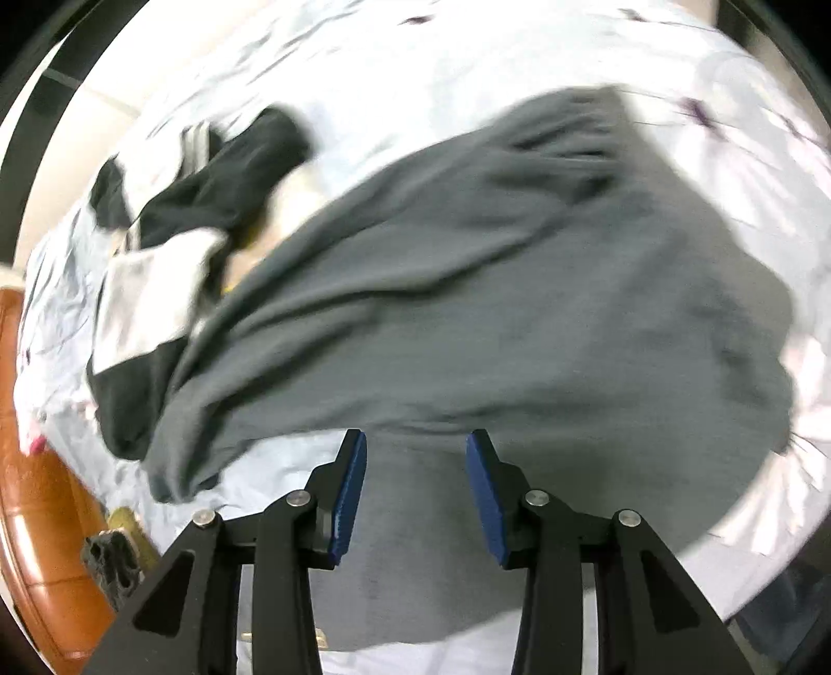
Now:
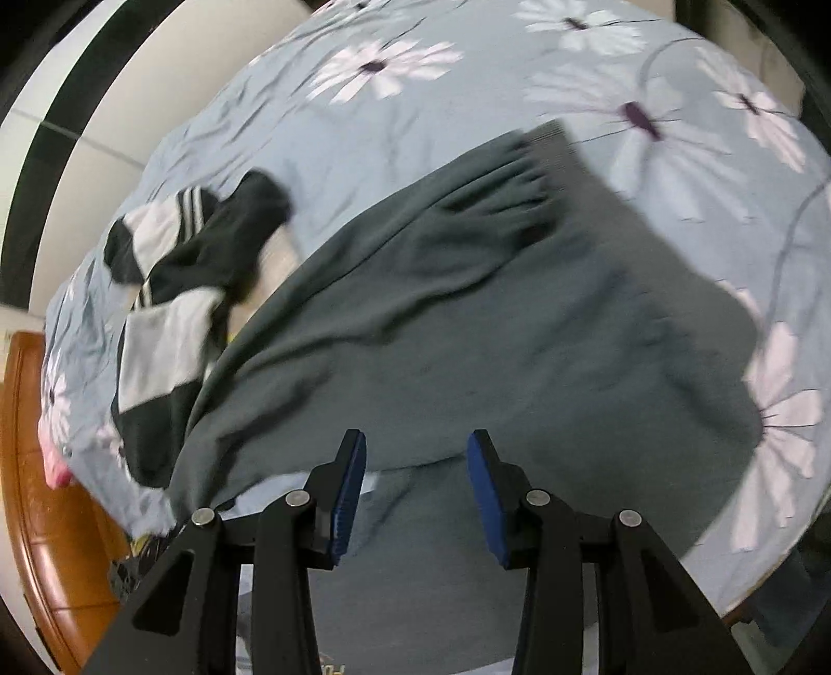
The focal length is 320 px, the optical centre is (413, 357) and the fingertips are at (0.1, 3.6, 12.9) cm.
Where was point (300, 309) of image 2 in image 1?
[319, 258]
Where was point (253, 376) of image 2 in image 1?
[252, 335]
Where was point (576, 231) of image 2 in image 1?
[641, 190]
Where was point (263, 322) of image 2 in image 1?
[271, 271]
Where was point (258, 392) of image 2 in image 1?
[256, 354]
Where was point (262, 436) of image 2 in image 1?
[256, 402]
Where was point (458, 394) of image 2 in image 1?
[490, 361]
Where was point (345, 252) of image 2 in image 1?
[382, 196]
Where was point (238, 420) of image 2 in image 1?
[229, 385]
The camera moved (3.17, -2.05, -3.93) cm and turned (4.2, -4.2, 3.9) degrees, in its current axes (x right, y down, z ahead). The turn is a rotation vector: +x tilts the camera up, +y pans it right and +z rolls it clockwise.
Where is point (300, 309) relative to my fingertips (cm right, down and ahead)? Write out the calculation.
In image 1: (319, 258)
Lens distortion: too large to triangulate
Depth by eye: about 25.9 cm
Right of the camera: about -9.6 cm
Down from the camera: about -4.1 cm
Offset = (right, down, depth) - fingertips = (-9.6, -4.1, 25.9) - (0.1, 3.6, 12.9) = (-9.7, -7.7, 13.0) cm
Between the fingers? no
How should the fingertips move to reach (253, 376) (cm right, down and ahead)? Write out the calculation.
In image 1: (252, 335)
Lens distortion: too large to triangulate
Depth by eye: about 27.0 cm
Right of the camera: about -14.8 cm
Down from the camera: about 1.8 cm
Offset = (right, down, depth) - fingertips = (-14.8, 1.8, 27.0) - (0.1, 3.6, 12.9) = (-14.9, -1.8, 14.1) cm
Between the fingers? no
